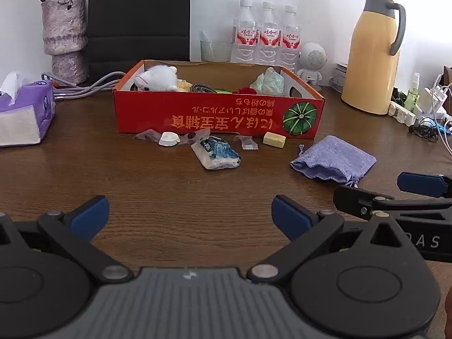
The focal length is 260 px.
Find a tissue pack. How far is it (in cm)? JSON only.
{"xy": [23, 122], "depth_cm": 32.6}
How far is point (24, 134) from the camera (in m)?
0.335
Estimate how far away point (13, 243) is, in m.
0.063
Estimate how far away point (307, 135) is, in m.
0.388
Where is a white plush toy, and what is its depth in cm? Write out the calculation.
Location: (160, 78)
Edges: (135, 78), (176, 78)
Size in the image = 176 − 135 = 41 px
Actual size ≈ 6.0 cm
Distance from the camera = focal length × actual size / size in the image = 260 × 6.0 / 41 = 38.0 cm
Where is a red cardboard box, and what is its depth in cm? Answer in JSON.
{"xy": [181, 112], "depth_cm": 37.2}
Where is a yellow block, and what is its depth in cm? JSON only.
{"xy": [270, 138], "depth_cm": 36.6}
